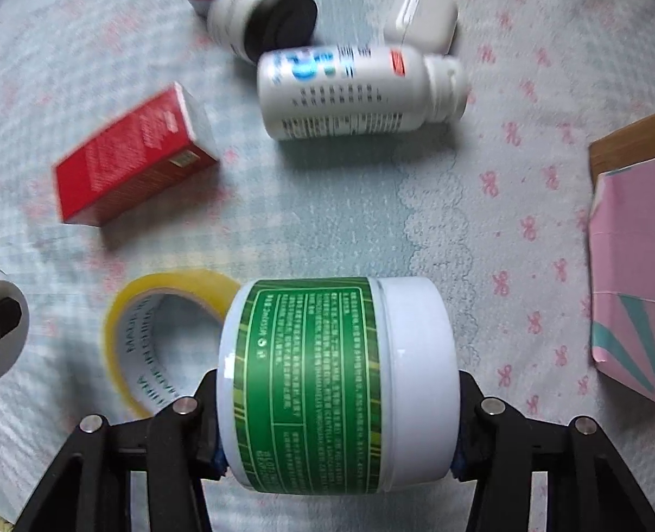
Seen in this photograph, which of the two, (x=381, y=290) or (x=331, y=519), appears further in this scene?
(x=331, y=519)

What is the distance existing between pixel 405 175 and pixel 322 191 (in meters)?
0.05

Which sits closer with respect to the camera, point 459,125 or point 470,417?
point 470,417

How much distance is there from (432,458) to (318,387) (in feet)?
0.12

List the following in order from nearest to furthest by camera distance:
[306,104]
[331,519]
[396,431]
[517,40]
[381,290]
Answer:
1. [396,431]
2. [381,290]
3. [306,104]
4. [517,40]
5. [331,519]

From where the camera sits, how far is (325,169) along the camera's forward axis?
19.2cm

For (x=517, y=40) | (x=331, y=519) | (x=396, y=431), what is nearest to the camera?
(x=396, y=431)

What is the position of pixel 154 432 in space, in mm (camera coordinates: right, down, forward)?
(-44, 42, 68)

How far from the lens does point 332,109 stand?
14.9 cm

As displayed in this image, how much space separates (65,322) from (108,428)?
0.21 m

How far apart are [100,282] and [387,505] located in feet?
0.89

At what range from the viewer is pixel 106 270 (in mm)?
205

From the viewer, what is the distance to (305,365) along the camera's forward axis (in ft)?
0.26

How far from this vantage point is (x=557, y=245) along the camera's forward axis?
0.18 metres

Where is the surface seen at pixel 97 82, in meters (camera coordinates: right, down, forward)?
(-0.193, -0.150, 0.196)

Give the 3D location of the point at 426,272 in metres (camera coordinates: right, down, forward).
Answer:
(0.059, 0.004, 0.192)

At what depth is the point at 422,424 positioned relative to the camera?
74mm

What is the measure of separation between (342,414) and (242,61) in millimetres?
219

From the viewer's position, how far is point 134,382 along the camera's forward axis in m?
0.18

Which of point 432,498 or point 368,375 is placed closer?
point 368,375

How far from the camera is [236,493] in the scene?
0.673 ft

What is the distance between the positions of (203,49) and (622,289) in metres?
0.32

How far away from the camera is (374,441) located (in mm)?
73
